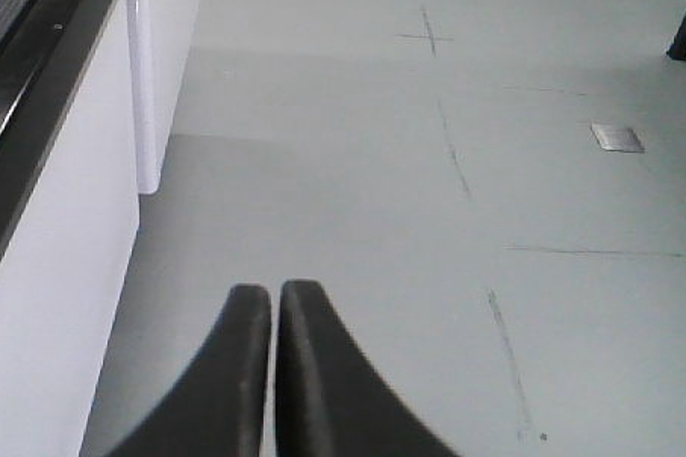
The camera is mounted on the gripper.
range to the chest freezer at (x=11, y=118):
511 millimeters.
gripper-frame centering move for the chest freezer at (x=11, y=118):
Left by 176 millimeters; down by 99 millimeters.
